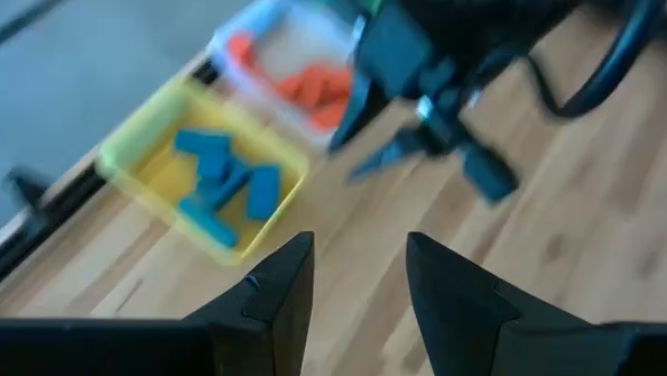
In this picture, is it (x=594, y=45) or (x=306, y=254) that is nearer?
(x=306, y=254)

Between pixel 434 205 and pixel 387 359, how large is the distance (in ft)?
0.59

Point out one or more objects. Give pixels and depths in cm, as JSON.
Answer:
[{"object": "yellow bin", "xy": [161, 171], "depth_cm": 41.8}]

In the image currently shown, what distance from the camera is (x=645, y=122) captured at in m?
0.50

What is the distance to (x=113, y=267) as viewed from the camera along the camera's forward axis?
379mm

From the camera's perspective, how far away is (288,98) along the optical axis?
45.3 centimetres

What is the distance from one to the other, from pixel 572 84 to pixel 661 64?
0.518ft

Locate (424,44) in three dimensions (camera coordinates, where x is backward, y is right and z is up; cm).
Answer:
(-22.0, 5.5, 8.7)

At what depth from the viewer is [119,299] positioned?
370 millimetres

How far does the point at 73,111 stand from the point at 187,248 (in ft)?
4.22

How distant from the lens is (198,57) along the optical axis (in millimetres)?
461

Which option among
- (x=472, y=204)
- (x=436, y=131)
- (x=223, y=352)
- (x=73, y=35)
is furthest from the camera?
(x=73, y=35)

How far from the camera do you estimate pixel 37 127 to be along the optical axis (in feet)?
4.27

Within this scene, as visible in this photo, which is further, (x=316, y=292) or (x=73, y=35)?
(x=73, y=35)

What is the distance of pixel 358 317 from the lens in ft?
1.27

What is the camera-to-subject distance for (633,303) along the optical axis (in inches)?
16.52

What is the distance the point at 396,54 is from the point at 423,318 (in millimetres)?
187

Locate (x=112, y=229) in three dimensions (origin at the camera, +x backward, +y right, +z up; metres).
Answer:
(-0.390, -0.239, -0.045)
